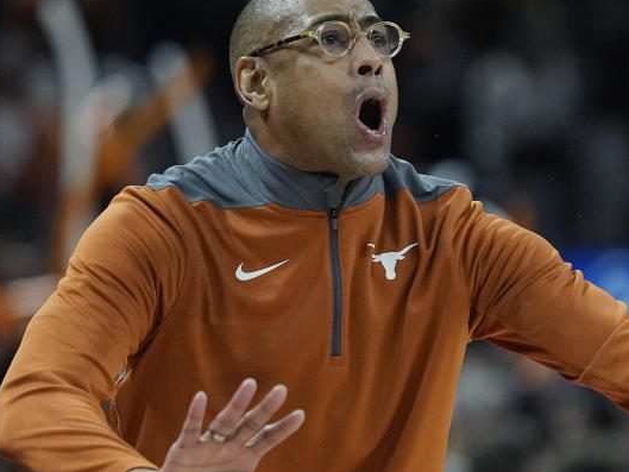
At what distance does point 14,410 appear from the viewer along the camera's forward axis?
614 centimetres

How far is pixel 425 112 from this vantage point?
80.2 ft

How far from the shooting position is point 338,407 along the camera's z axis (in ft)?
22.8

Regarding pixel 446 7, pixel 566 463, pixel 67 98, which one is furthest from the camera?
pixel 446 7

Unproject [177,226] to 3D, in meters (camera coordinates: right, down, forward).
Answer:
(-0.26, -0.02, 6.87)

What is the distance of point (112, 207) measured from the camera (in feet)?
22.6

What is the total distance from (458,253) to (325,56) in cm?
52

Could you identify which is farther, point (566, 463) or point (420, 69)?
point (420, 69)

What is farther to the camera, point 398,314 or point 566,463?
point 566,463

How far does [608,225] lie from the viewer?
24800 millimetres

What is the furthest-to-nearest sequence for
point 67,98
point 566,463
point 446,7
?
point 446,7
point 67,98
point 566,463

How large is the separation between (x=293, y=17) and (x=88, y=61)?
1516cm

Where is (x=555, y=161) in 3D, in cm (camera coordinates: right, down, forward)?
(167, -52, 2467)

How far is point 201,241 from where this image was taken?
690 centimetres

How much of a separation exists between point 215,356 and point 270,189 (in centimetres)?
42

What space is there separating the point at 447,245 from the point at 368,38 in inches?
18.1

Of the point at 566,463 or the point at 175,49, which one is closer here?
the point at 566,463

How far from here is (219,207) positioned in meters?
7.00

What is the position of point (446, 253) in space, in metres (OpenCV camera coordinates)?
(0.27, 0.04, 7.26)

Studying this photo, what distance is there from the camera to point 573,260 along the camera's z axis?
23914 mm

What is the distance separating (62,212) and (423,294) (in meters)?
11.4

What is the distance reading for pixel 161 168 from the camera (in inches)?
856

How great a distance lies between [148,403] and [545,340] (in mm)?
876
